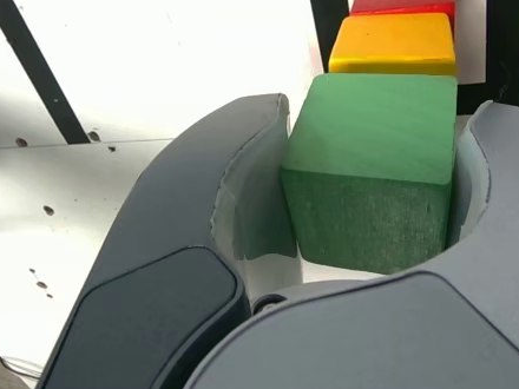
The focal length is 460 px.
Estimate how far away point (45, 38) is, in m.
0.27
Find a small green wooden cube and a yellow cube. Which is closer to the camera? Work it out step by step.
Small green wooden cube: pixel (368, 164), depth ≈ 10.8 cm
Yellow cube: pixel (394, 44), depth ≈ 15.2 cm
Comparison: 10.8 < 15.2
Closer: small green wooden cube
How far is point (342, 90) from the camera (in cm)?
13.0
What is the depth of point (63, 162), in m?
0.33
